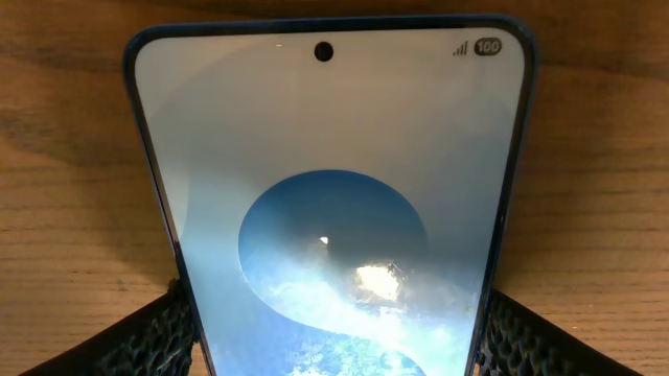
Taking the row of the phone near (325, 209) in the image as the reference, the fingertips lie below it.
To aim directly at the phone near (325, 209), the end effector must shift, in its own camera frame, up.
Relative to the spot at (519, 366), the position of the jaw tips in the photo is higher.
